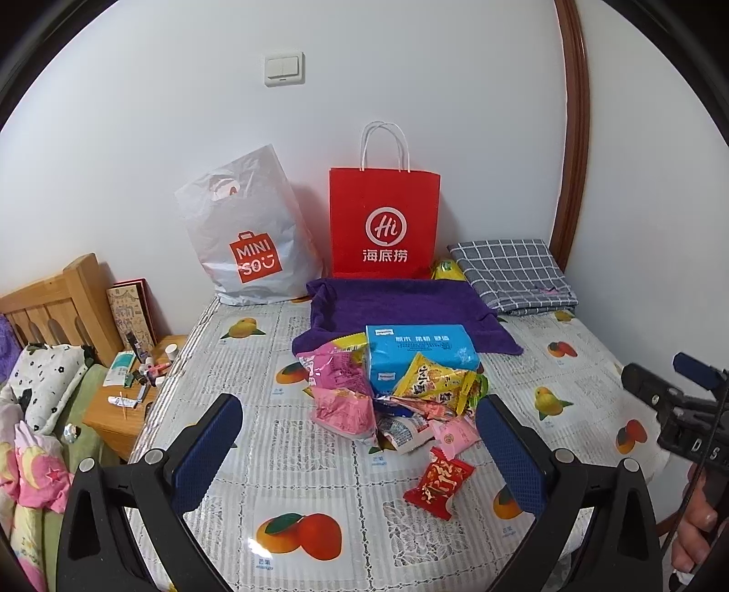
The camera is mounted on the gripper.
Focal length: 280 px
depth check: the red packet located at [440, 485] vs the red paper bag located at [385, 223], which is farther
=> I'd go with the red paper bag.
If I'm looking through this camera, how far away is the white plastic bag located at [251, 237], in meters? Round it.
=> Around 0.50 meters.
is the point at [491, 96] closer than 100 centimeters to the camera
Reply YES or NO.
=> YES
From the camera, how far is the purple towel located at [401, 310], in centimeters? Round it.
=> About 56 centimeters.
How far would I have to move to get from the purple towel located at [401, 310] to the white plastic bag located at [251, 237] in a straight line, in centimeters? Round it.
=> Somewhere around 33 centimeters.
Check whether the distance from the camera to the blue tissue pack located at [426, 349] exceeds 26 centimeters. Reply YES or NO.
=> YES
